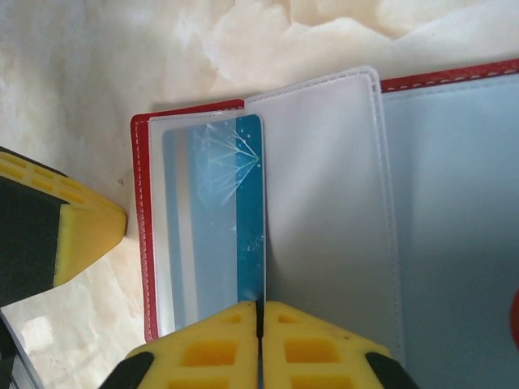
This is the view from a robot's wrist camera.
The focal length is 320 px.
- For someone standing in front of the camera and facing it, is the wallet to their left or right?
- left
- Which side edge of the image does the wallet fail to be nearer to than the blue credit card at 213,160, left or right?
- left
